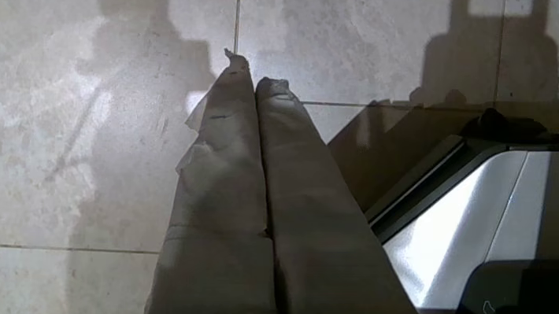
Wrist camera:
From where the picture was taken, point (103, 59) is about 23.9 inches away.
Looking through the camera, point (405, 223) is about 17.4 inches away.
Weighing point (510, 186) against point (110, 298) for camera distance, the nearer is point (510, 186).
The estimated depth of point (529, 185) from the camera is 17.4 inches.
Point (424, 96) has a depth from the camera of 26.6 inches.
By my estimate, point (457, 218) is 17.4 inches from the camera.
